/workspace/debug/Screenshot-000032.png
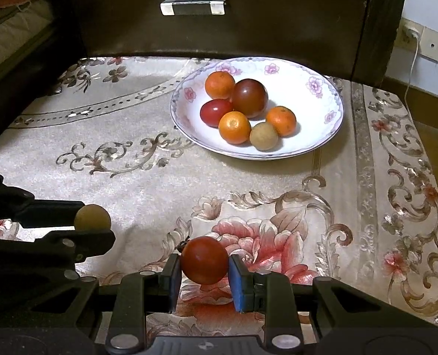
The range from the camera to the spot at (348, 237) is 20.3 centimetres.
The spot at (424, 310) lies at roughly 15.3 centimetres from the camera.
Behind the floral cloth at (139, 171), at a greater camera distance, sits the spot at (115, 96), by 9.0 centimetres.
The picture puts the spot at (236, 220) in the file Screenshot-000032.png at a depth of 22.3 centimetres.
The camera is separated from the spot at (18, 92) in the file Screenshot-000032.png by 35.0 centimetres.
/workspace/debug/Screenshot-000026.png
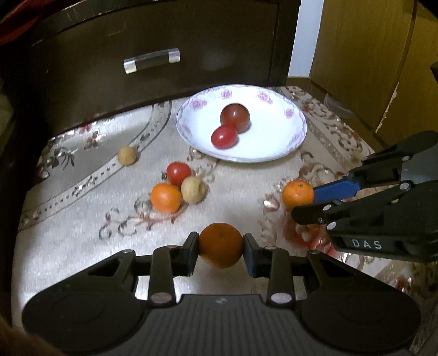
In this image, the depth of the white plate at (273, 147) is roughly 26.4 centimetres.
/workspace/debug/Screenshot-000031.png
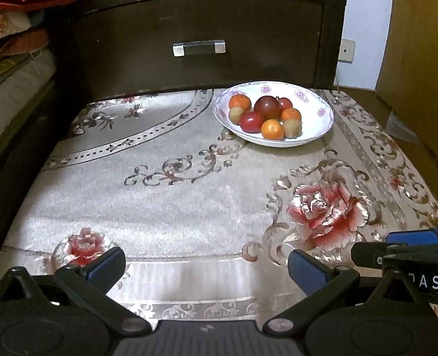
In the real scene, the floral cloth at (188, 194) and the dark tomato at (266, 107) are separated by 17.3 centimetres, point to point.
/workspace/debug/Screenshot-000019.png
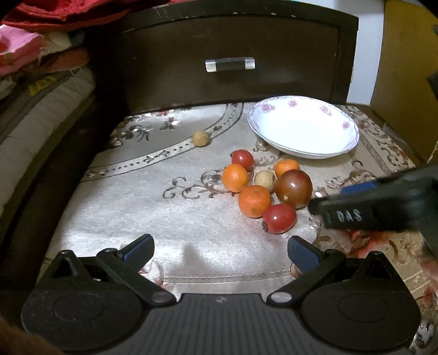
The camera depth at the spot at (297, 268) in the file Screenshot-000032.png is 19.2 centimetres.
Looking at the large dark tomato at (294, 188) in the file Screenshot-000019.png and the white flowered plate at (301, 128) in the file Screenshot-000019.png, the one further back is the white flowered plate.
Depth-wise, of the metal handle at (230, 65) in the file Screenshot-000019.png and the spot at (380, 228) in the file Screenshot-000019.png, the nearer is the spot at (380, 228) in the file Screenshot-000019.png.
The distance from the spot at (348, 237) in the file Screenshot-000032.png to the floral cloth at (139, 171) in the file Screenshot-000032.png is 20.3 centimetres.
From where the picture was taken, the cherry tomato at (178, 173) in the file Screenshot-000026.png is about 22.1 centimetres away.
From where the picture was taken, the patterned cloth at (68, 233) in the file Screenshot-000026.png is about 19.1 centimetres away.
